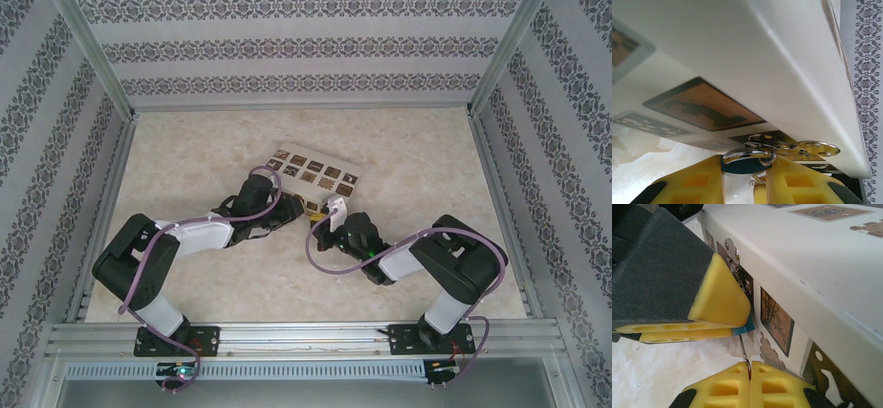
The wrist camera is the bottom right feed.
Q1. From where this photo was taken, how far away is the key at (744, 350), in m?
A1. 0.178 metres

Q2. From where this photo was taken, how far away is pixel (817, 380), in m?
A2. 0.067 metres

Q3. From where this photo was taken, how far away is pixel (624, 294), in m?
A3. 0.061 metres

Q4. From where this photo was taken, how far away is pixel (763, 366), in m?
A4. 0.083 metres

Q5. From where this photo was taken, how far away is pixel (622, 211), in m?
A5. 0.075 metres

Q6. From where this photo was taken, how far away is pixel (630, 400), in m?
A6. 0.178 metres

